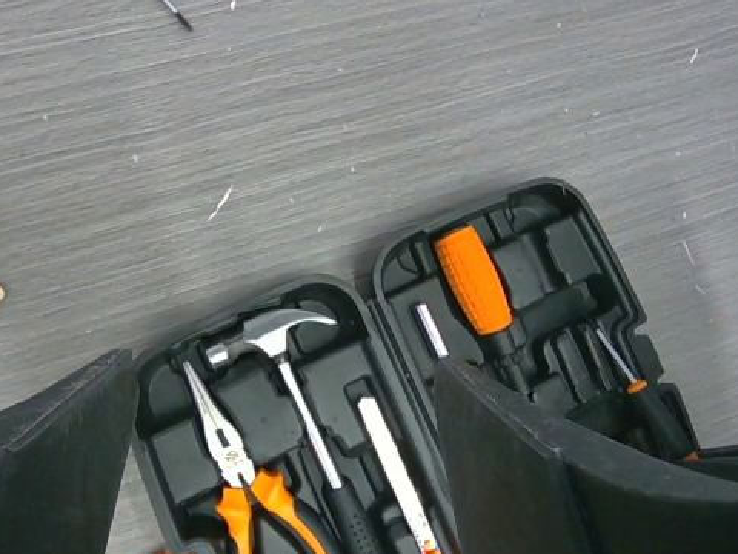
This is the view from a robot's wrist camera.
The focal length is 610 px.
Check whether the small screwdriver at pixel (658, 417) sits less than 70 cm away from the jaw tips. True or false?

True.

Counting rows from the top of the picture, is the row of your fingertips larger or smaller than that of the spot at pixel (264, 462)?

Smaller.

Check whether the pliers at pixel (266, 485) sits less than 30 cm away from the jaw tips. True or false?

True.

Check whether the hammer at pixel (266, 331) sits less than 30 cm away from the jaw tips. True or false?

True.

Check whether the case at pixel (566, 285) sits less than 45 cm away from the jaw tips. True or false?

True.

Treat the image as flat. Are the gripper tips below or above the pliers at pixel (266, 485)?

Above.

